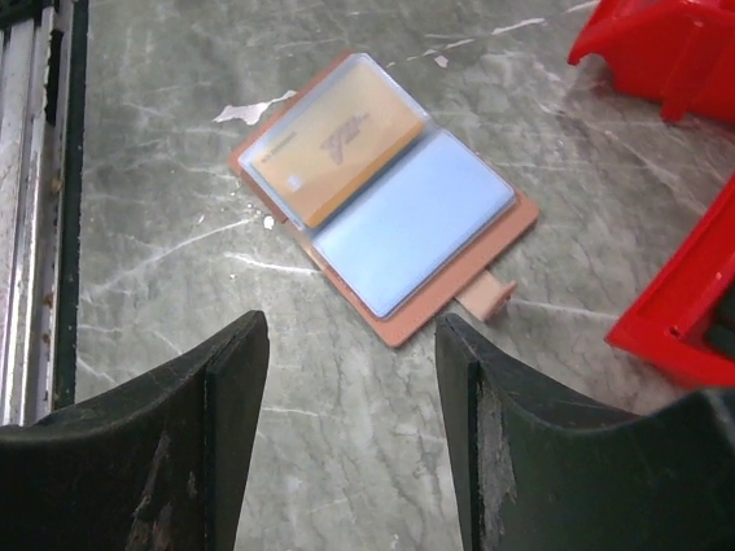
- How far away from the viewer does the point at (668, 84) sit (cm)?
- I'd estimate 23.7 centimeters.
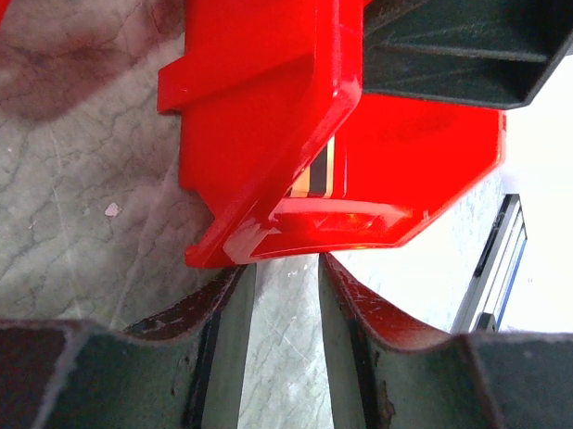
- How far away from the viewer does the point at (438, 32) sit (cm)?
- I'd estimate 10.8 centimeters.
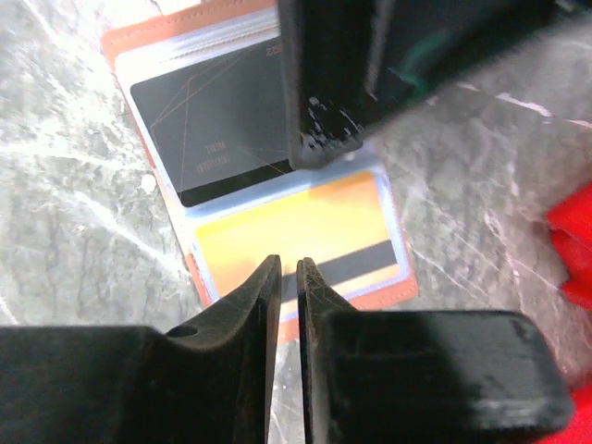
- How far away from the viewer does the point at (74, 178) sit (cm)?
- I'd estimate 16.5 centimeters.
